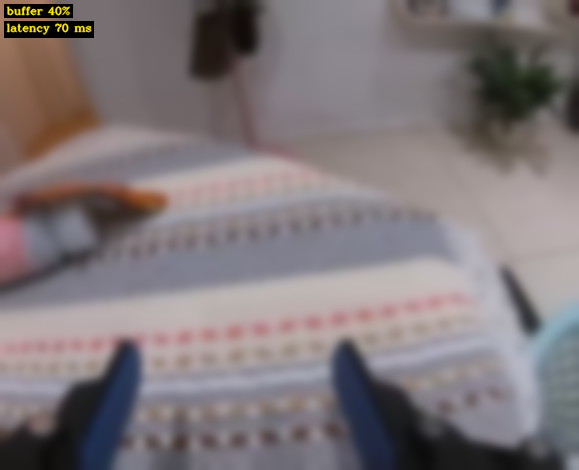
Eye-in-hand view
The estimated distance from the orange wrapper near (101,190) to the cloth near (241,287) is 111 mm.
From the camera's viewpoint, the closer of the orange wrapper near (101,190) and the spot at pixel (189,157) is the orange wrapper near (101,190).
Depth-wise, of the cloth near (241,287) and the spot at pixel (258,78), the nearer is the cloth near (241,287).
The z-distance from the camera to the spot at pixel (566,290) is 1009 mm.
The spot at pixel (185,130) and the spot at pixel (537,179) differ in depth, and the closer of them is the spot at pixel (537,179).
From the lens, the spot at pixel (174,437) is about 147 mm away.
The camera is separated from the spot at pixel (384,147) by 1723 mm.
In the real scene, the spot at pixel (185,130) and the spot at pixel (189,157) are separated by 1525 mm, point to point.
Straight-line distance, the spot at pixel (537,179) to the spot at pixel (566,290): 638 mm.
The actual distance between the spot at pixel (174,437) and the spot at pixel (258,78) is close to 1661 mm.
